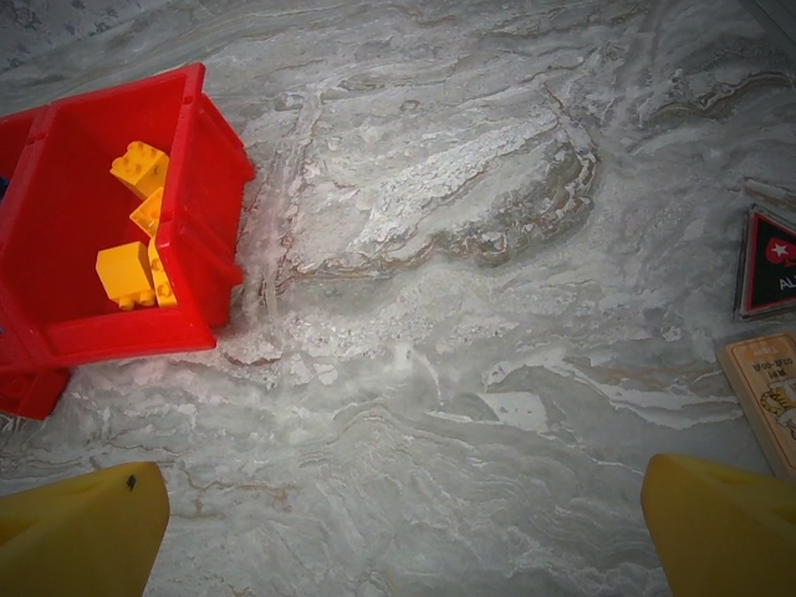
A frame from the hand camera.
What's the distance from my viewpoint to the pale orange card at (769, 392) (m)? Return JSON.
{"estimate_m": 0.214}

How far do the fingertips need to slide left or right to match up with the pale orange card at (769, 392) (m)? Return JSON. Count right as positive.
{"right_m": 0.164}

